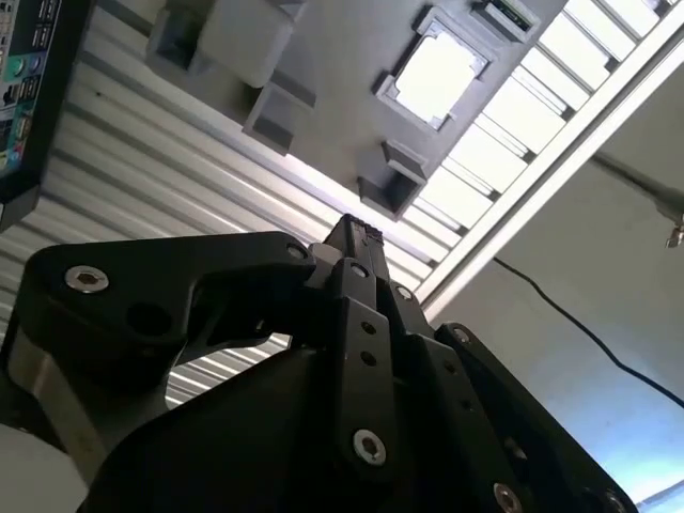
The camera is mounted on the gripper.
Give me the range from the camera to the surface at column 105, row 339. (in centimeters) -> 6.3 cm
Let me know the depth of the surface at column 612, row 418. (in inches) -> 71.6 in
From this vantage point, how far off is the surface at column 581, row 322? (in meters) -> 1.517 m
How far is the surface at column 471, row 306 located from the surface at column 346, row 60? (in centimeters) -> 130.1 cm
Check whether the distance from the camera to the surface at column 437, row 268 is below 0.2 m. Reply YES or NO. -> NO
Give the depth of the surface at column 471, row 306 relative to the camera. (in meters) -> 1.467 m
